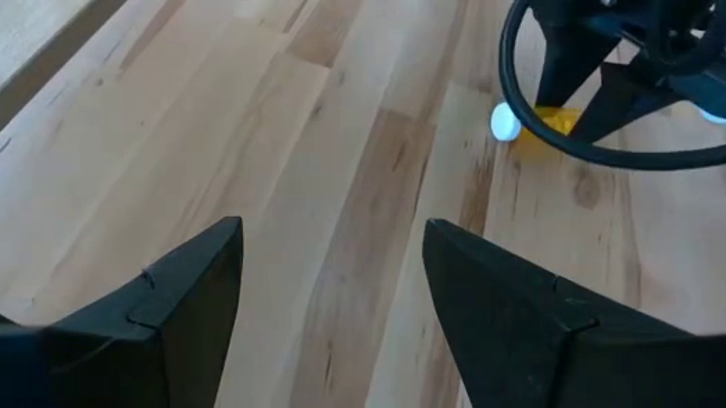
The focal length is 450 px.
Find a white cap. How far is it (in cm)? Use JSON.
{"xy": [503, 125], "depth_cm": 32.2}
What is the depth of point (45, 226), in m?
0.256
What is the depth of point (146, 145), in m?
0.293
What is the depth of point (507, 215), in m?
0.292
